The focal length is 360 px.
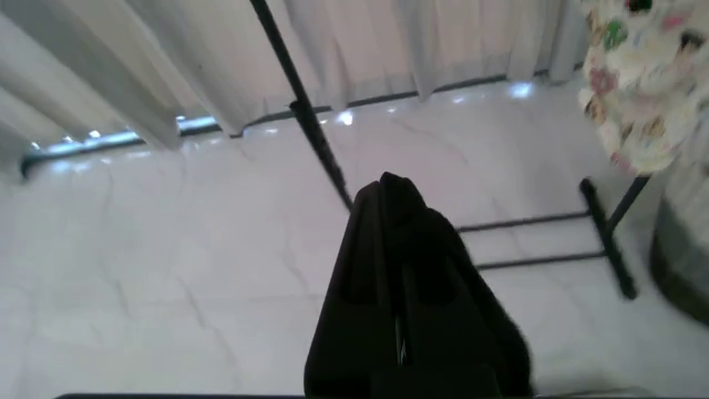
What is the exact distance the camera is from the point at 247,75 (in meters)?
1.61

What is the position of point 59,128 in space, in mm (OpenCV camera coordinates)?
(-1593, -389, 1921)

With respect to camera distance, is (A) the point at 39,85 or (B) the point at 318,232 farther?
(A) the point at 39,85

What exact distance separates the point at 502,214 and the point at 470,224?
4.50 inches

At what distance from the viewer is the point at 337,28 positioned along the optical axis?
141.2 cm

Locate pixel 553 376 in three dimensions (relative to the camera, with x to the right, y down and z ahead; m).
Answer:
(0.542, 0.478, 0.965)

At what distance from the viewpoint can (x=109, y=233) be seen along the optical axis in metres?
1.68

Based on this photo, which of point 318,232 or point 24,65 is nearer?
point 318,232

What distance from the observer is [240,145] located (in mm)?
1744

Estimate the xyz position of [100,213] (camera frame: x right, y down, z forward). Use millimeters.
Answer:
(-1256, 67, 1764)

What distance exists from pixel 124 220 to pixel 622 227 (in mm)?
2017

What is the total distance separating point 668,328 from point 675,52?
832mm

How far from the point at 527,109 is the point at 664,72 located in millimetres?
1006

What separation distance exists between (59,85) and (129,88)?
38.0 cm

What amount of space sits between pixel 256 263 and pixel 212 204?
401 millimetres

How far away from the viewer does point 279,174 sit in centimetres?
159.6

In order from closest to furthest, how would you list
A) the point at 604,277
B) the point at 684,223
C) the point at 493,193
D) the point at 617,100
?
the point at 617,100, the point at 684,223, the point at 604,277, the point at 493,193

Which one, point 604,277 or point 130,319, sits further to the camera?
point 130,319

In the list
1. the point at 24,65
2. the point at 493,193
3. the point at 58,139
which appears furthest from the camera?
the point at 58,139

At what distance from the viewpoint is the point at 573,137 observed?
4.345 feet

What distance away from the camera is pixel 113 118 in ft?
6.11

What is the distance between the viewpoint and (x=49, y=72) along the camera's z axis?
5.267ft

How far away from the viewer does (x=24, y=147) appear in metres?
2.08
